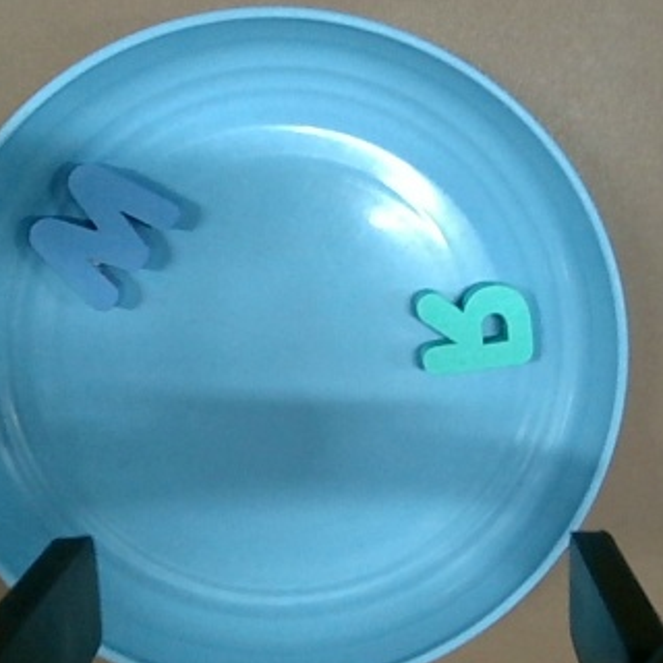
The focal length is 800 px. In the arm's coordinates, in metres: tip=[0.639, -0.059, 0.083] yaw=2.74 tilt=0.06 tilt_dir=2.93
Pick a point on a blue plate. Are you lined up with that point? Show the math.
Blue plate: at (315, 388)
Where the gripper would land: (332, 418)
Gap right in the image ≈ -0.005 m
Gap up in the image ≈ 0.010 m
Image right, in the arm's axes = (cos(yaw), sin(yaw)) = (cos(2.74), sin(2.74)) = (-0.920, 0.391)
Image up, in the arm's axes = (-sin(yaw), cos(yaw)) = (-0.391, -0.920)
Move = gap right · image right + gap up · image up = -0.005 · (-0.920, 0.391) + 0.010 · (-0.391, -0.920) = (0.001, -0.011) m
Goal = tip + move = (0.639, -0.059) + (0.001, -0.011) = (0.640, -0.070) m
Length of the move = √(0.001² + (-0.011)²) = 0.011 m
Lined up (within 0.02 m)? 0.011 < 0.02, so yes
